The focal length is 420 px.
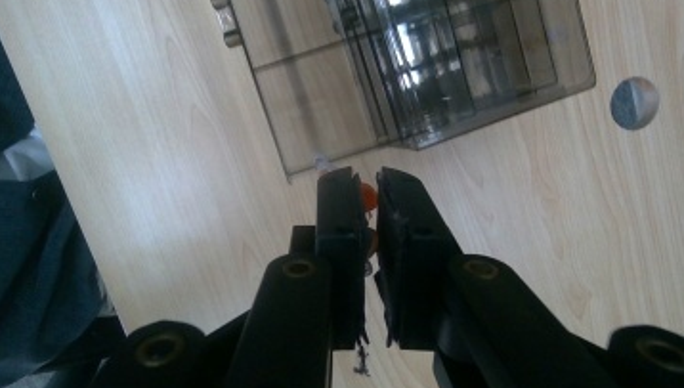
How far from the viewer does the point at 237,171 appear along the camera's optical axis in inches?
14.19

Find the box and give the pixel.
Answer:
(417,50)

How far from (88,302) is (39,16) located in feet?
0.925

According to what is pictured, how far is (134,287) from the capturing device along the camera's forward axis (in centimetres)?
36.0

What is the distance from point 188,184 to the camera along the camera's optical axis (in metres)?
0.356

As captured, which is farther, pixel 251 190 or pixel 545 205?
pixel 545 205

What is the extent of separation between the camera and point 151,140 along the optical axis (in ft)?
1.136

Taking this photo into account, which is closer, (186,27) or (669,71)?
(186,27)

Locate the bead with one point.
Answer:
(365, 194)

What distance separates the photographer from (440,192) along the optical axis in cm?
39.3

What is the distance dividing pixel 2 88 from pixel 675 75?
25.26 inches

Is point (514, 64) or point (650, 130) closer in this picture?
point (514, 64)

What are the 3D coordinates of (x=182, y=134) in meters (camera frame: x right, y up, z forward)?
(-0.138, 0.051, 0.349)

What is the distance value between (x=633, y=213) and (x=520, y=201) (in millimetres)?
124

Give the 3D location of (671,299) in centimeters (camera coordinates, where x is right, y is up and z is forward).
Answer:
(34.6, -11.0, 45.1)

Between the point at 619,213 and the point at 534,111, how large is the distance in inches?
5.50

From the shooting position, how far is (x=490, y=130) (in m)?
0.393

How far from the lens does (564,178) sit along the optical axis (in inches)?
16.13

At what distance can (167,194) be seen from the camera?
354 millimetres
